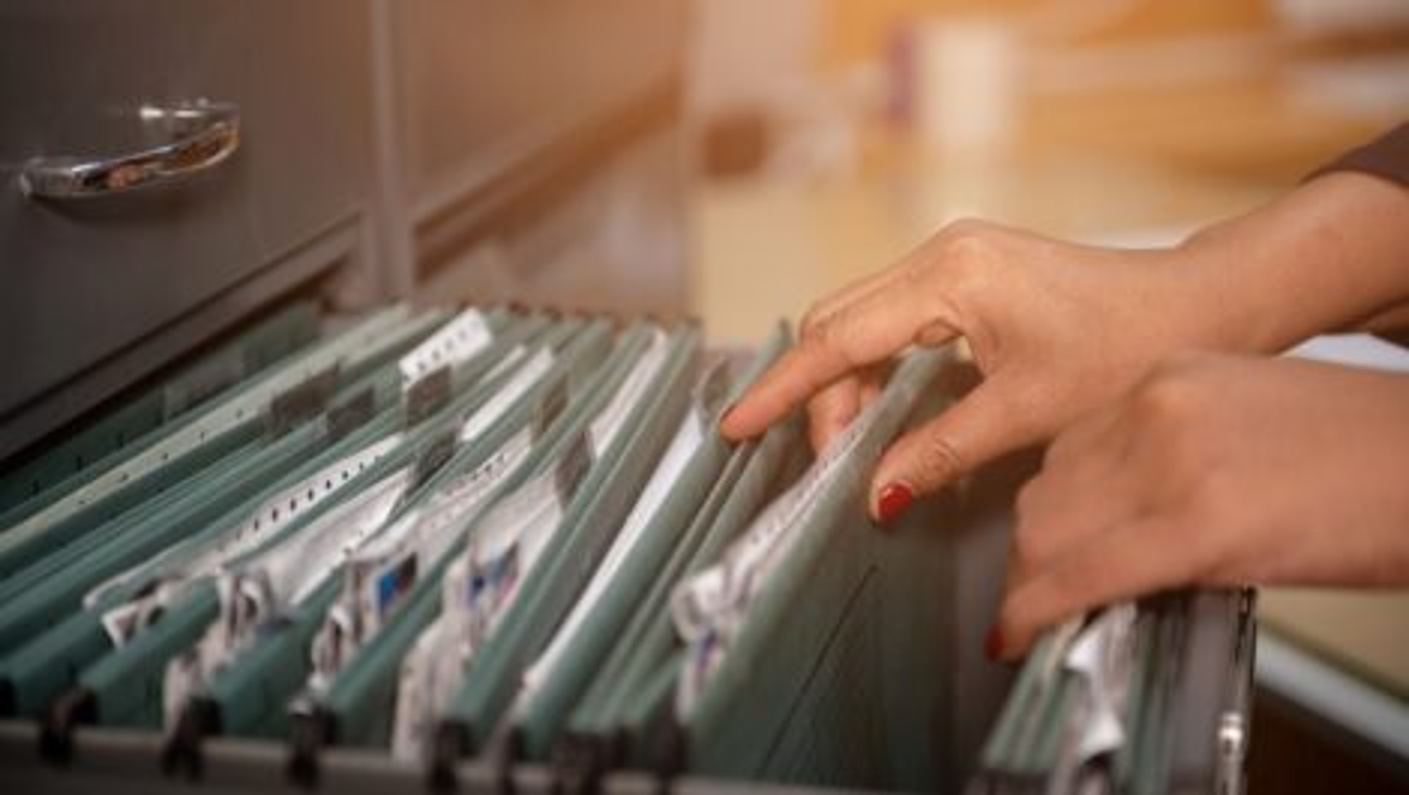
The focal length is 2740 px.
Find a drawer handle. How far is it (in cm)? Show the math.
Location: (145, 166)
Endpoints: (22, 190), (238, 124)
Apparent size = √((238 − 22)² + (190 − 124)²) = 226 px
True size ≈ 9.0 cm
Depth = focal length × true size / apparent size = 2740 × 9.0 / 226 = 109.1 cm
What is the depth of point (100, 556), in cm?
100.4
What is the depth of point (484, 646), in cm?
94.7
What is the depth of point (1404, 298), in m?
1.268
